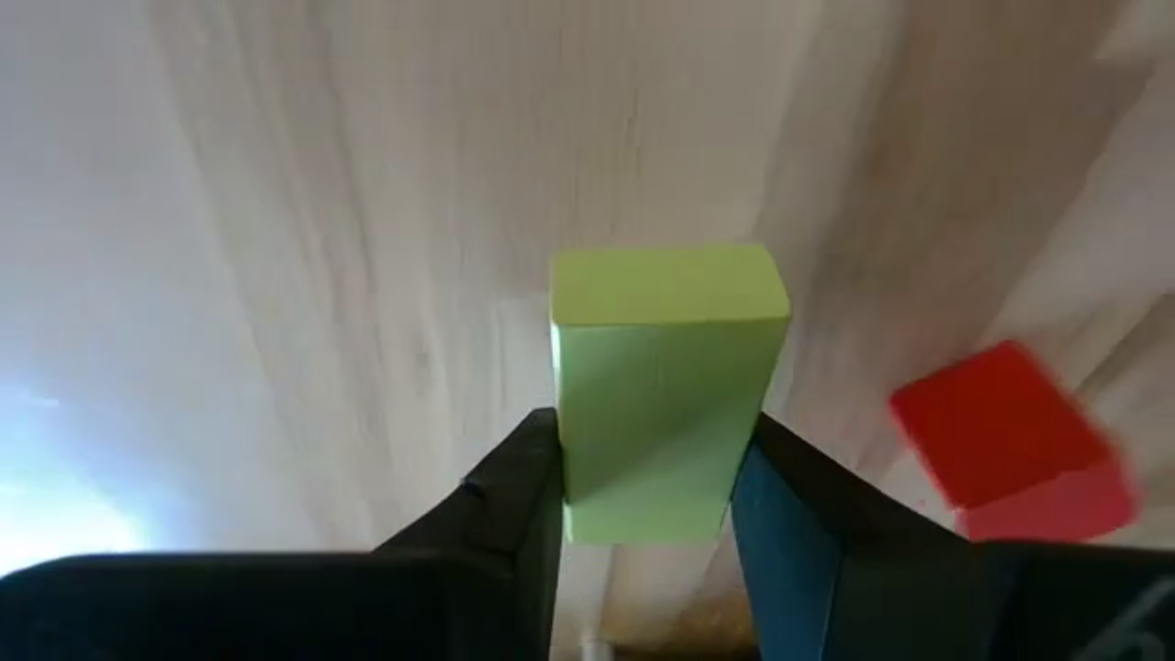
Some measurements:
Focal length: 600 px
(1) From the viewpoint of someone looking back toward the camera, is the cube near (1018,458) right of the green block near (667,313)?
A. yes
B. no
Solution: B
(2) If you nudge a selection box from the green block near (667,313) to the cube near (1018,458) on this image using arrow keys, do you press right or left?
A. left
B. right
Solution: B
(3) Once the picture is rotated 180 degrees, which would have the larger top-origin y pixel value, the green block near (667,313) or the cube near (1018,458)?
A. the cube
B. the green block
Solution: B
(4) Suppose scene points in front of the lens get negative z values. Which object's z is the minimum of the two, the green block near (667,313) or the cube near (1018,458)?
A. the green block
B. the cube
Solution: B
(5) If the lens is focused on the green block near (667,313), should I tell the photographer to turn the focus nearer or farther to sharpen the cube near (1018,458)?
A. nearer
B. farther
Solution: B
